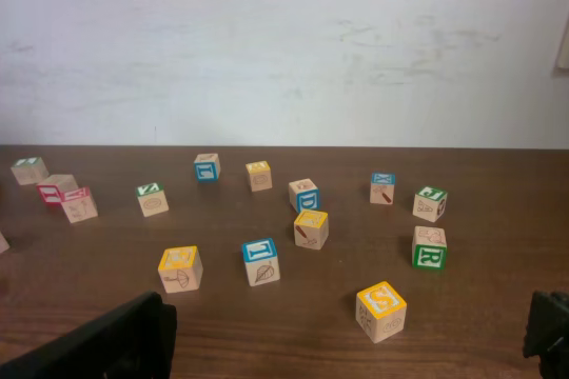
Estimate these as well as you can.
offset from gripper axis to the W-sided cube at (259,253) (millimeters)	70 to the left and 117 down
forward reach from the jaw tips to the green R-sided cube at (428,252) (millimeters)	209
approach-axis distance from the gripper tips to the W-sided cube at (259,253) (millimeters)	194
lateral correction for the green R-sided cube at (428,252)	right
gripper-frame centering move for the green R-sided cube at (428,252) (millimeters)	92 to the right and 126 down
